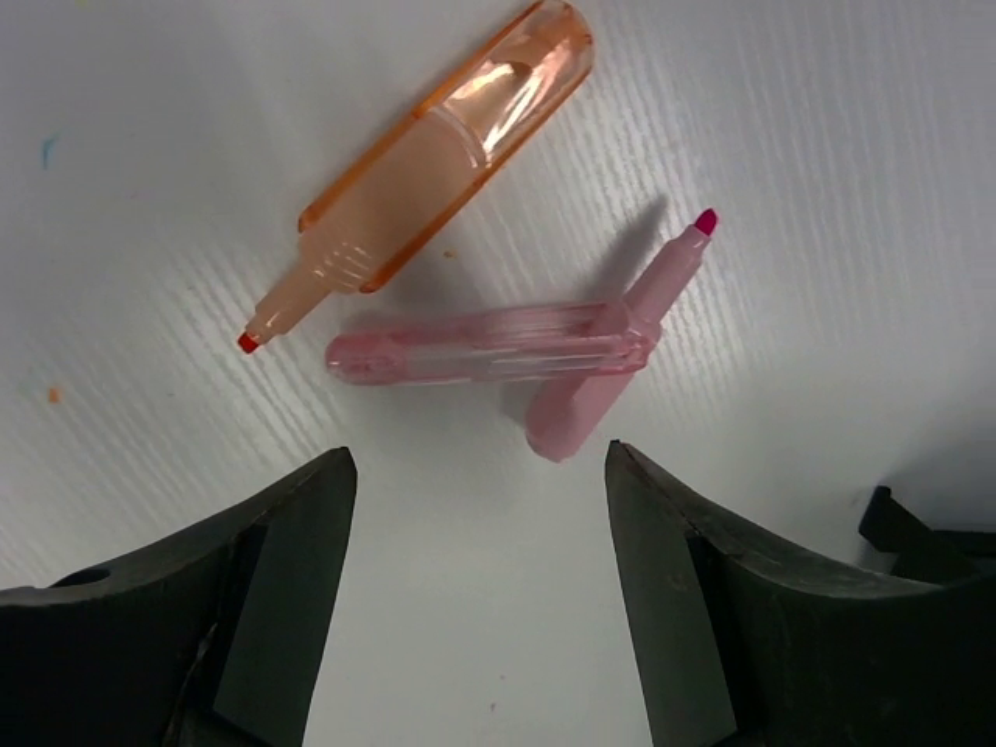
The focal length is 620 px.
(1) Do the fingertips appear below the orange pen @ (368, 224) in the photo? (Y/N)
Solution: Y.
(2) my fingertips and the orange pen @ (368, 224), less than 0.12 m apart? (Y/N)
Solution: Y.
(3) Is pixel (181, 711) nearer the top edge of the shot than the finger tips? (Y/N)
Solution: N.
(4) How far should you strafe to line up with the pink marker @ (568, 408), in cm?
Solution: Seen from the wrist camera, the pink marker @ (568, 408) is offset from the fingertips by 2.4 cm right.
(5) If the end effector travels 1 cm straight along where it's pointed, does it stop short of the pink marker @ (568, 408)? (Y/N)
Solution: Y.
